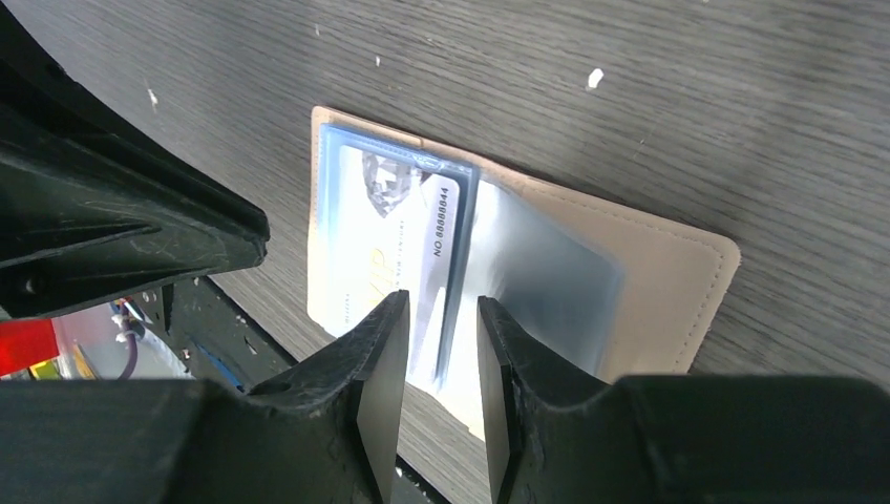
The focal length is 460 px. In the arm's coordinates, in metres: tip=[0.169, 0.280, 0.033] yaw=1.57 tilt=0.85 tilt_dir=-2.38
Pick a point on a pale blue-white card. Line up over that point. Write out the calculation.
Pale blue-white card: at (390, 247)
Going straight down, the gripper lands at: (462, 293)
Gap right in the image: about -0.031 m
Gap up in the image: about 0.011 m
Image right, in the arm's axes = (cos(yaw), sin(yaw)) = (cos(1.57), sin(1.57)) = (0.001, 1.000)
Image up, in the arm's axes = (-sin(yaw), cos(yaw)) = (-1.000, 0.001)
Move = gap right * image right + gap up * image up = -0.031 * (0.001, 1.000) + 0.011 * (-1.000, 0.001) = (-0.011, -0.031) m
Target = tip + move = (0.169, 0.280) + (-0.011, -0.031) = (0.158, 0.249) m
Distance to move = sqrt((-0.011)^2 + (-0.031)^2) = 0.033 m
Already lined up (within 0.02 m)? 0.033 >= 0.02, so no
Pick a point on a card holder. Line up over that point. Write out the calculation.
Card holder: at (672, 273)
Going straight down, the gripper lands at: (462, 293)
Gap right in the image: about 0.064 m
Gap up in the image: about 0.019 m
Image right, in the arm's axes = (cos(yaw), sin(yaw)) = (cos(1.57), sin(1.57)) = (0.001, 1.000)
Image up, in the arm's axes = (-sin(yaw), cos(yaw)) = (-1.000, 0.001)
Move = gap right * image right + gap up * image up = 0.064 * (0.001, 1.000) + 0.019 * (-1.000, 0.001) = (-0.019, 0.064) m
Target = tip + move = (0.169, 0.280) + (-0.019, 0.064) = (0.150, 0.344) m
Distance to move = sqrt((-0.019)^2 + 0.064^2) = 0.067 m
Already lined up (within 0.02 m)? 0.067 >= 0.02, so no
